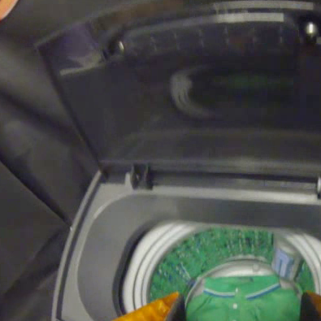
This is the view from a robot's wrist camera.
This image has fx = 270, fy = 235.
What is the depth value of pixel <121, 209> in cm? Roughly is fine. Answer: 35 cm.
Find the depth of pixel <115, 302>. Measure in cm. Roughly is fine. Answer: 28 cm.
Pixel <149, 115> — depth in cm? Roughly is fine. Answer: 28 cm.
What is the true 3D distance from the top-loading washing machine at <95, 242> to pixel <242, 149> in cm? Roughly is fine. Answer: 22 cm.
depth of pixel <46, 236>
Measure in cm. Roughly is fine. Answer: 107 cm.
